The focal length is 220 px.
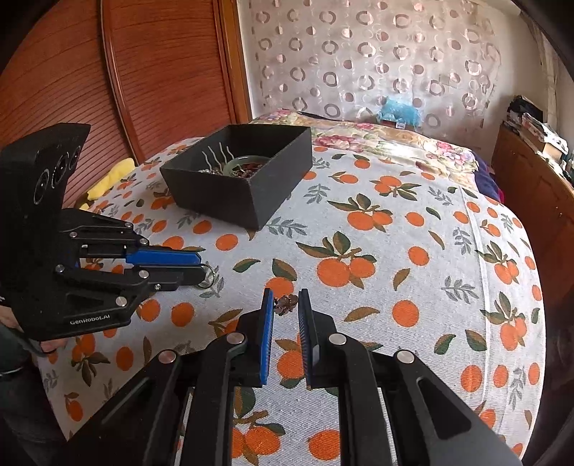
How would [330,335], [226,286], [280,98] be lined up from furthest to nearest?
[280,98] → [226,286] → [330,335]

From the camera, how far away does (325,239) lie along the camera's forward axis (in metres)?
0.186

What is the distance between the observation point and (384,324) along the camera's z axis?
129mm

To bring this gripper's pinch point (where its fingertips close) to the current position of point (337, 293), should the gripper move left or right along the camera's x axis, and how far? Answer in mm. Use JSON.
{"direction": "right", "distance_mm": 35}

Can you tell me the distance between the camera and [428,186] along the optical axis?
0.744 ft

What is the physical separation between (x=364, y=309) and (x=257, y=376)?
0.097 meters

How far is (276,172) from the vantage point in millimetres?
190

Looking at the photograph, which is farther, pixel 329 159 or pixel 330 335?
pixel 329 159

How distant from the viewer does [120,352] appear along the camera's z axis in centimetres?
12.4

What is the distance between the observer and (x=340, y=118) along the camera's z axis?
178.8cm

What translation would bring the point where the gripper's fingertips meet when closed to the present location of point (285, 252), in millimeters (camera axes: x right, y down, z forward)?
(-1, -28, 52)

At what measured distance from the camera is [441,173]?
30.33 inches

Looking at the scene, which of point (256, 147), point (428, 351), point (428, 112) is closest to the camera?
point (428, 351)

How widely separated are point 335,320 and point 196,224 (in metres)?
0.165

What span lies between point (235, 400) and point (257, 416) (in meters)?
0.017

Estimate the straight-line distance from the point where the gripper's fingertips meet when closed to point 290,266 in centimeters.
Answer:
4.5

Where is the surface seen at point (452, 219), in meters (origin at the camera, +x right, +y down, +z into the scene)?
(0.178, -0.024, 0.186)

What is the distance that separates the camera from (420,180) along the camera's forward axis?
23.4 centimetres

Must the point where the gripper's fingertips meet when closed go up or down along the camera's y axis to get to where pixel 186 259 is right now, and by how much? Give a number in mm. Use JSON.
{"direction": "up", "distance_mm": 23}

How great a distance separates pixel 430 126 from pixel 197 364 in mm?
2116

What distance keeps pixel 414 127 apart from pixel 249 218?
73.20 inches

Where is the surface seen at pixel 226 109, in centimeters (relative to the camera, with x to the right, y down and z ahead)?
(-36.5, -81.2, 114.2)

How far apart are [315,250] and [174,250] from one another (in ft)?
0.366

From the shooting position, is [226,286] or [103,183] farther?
[103,183]

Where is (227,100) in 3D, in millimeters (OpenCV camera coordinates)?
(-355, -870, 1123)

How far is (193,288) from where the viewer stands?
164 mm

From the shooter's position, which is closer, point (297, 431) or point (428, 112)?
point (297, 431)
